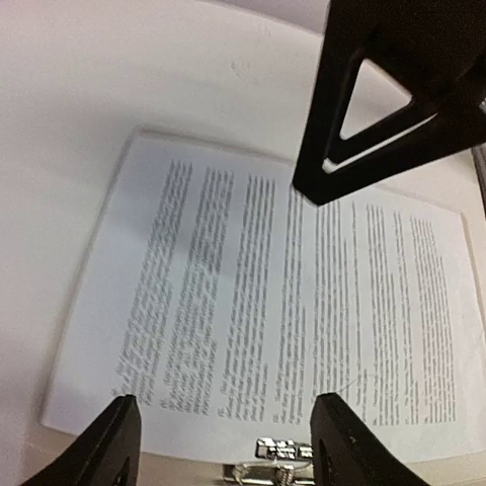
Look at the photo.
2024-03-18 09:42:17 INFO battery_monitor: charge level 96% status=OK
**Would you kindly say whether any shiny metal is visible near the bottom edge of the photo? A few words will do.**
Yes, there is.

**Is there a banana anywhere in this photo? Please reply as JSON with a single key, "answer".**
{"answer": "no"}

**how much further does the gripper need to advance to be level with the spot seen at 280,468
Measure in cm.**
2.4 cm

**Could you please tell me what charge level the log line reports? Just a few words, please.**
96% charge

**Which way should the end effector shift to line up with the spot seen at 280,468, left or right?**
right

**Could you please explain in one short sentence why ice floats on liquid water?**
Ice floats because it is less dense than liquid water.

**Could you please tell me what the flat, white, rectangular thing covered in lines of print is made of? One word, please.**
Paper

